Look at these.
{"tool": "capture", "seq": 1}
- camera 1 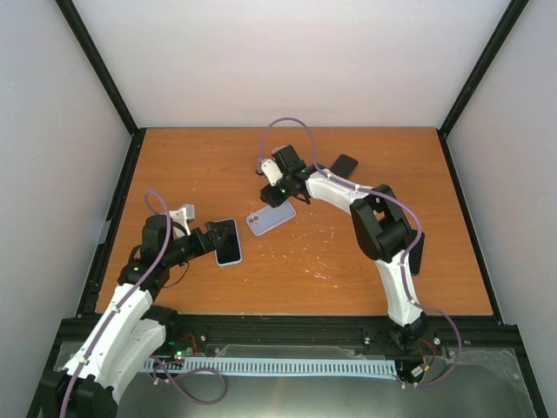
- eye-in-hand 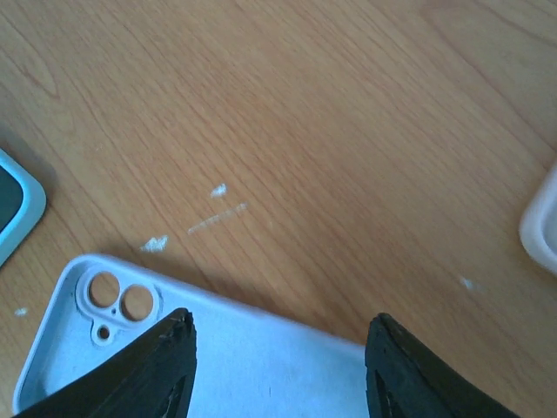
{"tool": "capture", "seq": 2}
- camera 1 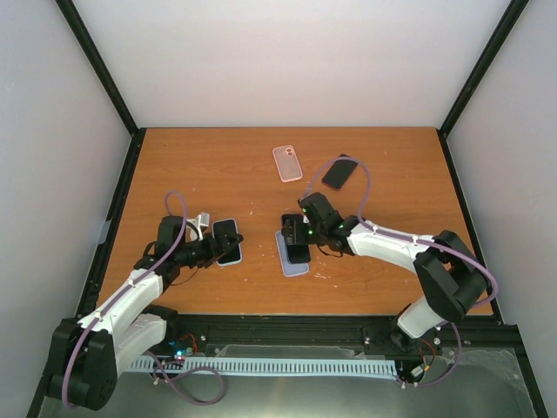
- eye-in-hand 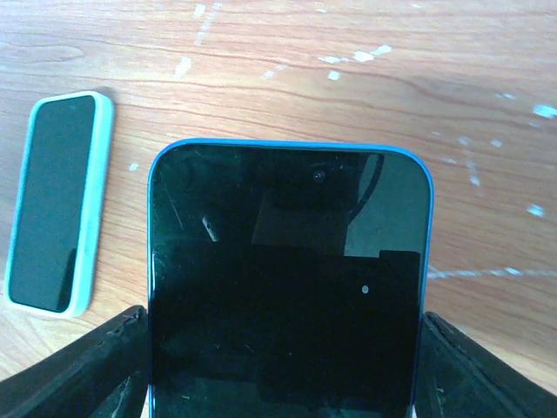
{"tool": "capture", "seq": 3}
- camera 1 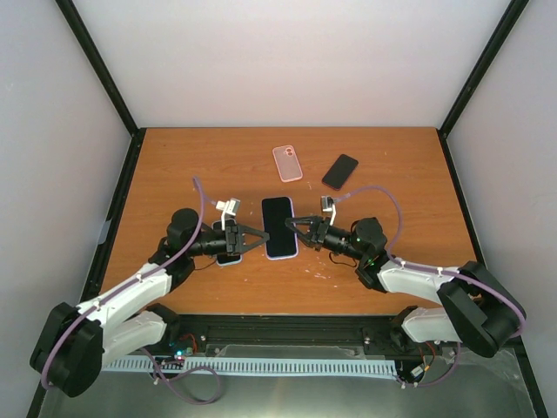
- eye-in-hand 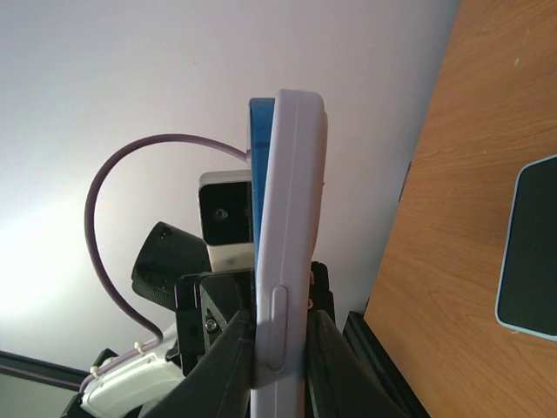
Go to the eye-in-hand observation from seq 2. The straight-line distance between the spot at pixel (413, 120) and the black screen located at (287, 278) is 10.8 cm.
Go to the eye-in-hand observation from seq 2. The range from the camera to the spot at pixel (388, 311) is 8.5 cm.
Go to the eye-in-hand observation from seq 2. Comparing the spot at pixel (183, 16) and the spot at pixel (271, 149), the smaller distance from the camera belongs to the spot at pixel (271, 149).
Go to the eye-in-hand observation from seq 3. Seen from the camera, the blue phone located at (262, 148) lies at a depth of 8.6 cm.
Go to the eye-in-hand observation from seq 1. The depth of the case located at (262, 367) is 14.2 cm.
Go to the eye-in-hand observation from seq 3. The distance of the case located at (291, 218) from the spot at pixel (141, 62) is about 71.1 cm.
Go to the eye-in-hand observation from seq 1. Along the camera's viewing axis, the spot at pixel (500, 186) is 14.5 cm out.
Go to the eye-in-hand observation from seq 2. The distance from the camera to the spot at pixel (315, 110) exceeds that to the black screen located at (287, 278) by 8.8 cm.
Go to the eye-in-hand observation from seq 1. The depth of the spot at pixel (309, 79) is 16.4 cm.
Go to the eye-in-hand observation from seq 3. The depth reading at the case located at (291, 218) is 7.5 cm.
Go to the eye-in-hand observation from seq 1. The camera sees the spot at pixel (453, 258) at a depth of 14.2 cm.
